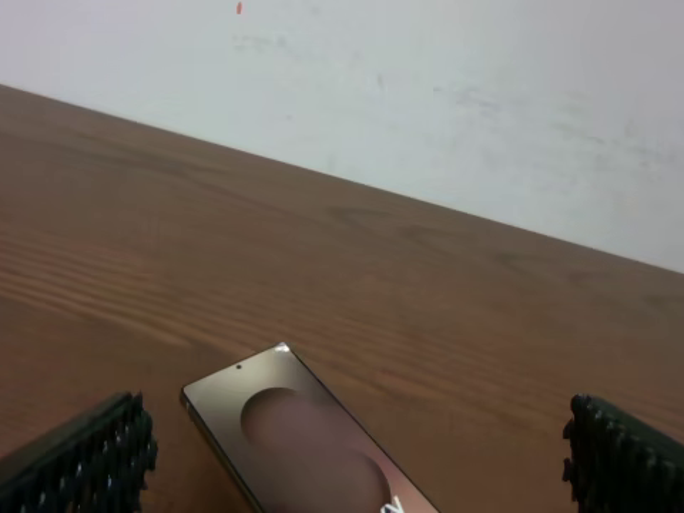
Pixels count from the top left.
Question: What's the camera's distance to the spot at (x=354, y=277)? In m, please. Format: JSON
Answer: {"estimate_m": 0.429}

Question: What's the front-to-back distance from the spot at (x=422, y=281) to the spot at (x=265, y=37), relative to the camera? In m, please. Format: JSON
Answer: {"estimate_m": 0.084}

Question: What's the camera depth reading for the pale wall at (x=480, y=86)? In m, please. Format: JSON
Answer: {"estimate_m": 0.535}

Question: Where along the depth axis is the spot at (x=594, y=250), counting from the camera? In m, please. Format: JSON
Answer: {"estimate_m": 0.622}

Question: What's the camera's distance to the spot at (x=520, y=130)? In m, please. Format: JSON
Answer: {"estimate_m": 0.554}

